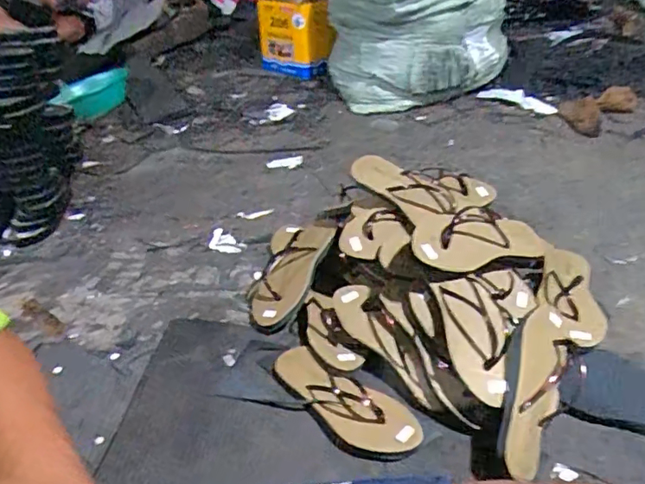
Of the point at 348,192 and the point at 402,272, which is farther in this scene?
the point at 348,192

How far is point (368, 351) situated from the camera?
0.776 metres

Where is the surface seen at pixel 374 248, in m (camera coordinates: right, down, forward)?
(0.082, 0.010, 0.826)

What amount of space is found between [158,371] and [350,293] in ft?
1.040

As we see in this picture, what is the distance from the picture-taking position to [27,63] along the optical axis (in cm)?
110.2

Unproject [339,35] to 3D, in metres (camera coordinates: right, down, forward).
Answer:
(0.050, -0.618, 1.566)

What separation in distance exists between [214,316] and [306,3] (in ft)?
3.576

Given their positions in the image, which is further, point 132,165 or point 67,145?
point 132,165

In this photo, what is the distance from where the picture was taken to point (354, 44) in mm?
1535

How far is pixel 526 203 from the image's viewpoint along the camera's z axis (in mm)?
1172

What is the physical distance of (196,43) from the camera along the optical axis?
1971 mm

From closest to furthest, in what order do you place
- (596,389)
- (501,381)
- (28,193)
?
(501,381), (596,389), (28,193)

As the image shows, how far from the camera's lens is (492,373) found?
0.677 m

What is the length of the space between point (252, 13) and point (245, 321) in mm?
1565

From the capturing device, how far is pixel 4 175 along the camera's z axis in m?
1.069

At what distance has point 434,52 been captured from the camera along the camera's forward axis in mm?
1450

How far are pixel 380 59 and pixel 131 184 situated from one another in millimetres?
766

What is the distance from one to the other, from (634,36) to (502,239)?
1759 millimetres

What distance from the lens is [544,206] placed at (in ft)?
3.802

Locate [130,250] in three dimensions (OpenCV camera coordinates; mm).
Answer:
(-384, 16, 1054)

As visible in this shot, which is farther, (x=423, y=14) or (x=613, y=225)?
(x=423, y=14)

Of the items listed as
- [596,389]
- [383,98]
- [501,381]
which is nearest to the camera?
[501,381]

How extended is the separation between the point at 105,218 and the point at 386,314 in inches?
29.50
